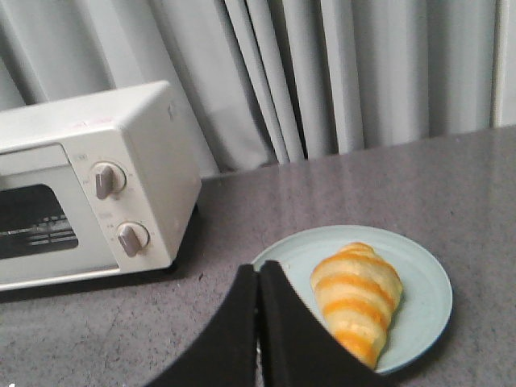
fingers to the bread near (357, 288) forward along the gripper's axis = 0.193 m.
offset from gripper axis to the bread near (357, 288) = 0.087 m right; 0.135 m down.
